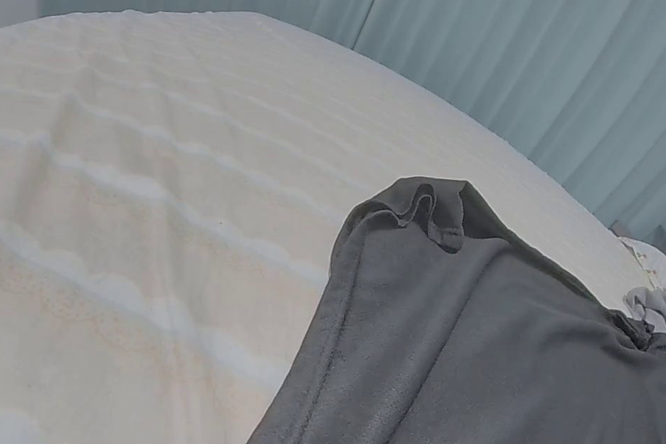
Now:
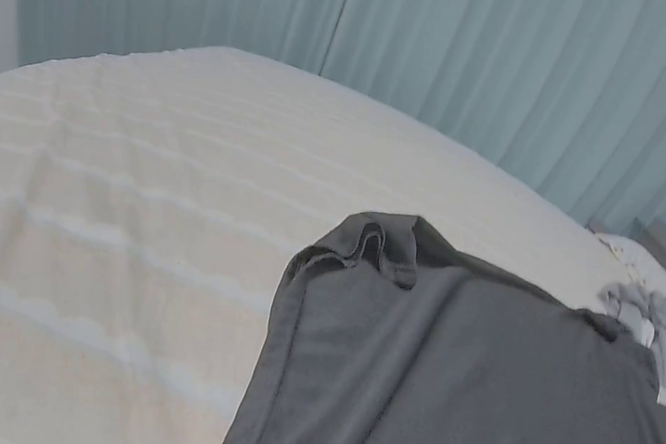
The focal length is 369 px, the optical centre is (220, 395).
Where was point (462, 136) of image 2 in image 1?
[492, 124]
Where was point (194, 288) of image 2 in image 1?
[239, 251]
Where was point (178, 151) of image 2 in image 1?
[216, 108]
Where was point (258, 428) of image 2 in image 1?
[313, 412]
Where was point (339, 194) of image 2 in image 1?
[380, 167]
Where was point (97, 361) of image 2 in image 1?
[133, 326]
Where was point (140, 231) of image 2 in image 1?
[178, 186]
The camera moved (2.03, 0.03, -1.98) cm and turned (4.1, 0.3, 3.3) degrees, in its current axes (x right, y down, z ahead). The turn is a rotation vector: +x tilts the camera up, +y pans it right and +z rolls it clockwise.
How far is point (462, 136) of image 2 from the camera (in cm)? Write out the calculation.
Match in image 1: (492, 124)
Lens distortion: too large to triangulate
Estimated depth ≈ 109.1 cm
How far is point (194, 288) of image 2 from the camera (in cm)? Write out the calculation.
Match in image 1: (239, 251)
Lens distortion: small
Corrected for the turn = (239, 251) rotated by (-4.1, -0.3, -3.3) degrees = (229, 280)
Disparity in x = 229 - 194 = 35 px
Pixels from centre = 229 - 220 = 9 px
Depth = (focal length × move right - pixels from centre × move ahead) / disparity = (369 × 2.03 - 9 × (-1.98)) / 35 = (749.07 - (-17.82)) / 35 = 766.89 / 35 = 21.9 cm
